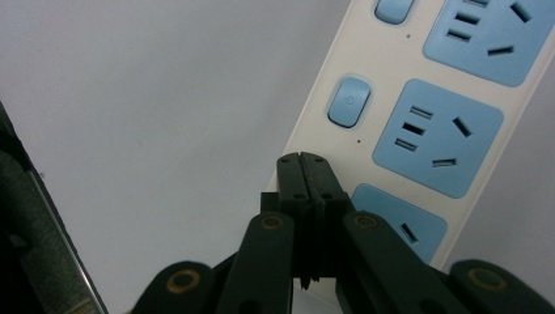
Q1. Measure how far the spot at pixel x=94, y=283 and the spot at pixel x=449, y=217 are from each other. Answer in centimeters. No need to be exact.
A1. roughly 19 centimeters

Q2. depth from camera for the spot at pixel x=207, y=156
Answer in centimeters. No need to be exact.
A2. roughly 15 centimeters

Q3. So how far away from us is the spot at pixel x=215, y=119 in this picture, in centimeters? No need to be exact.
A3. roughly 15 centimeters

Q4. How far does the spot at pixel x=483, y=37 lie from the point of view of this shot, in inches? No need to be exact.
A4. roughly 4 inches

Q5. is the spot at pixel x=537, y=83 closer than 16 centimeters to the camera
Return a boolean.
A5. true

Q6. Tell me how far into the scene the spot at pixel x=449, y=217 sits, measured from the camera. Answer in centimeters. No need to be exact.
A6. roughly 10 centimeters

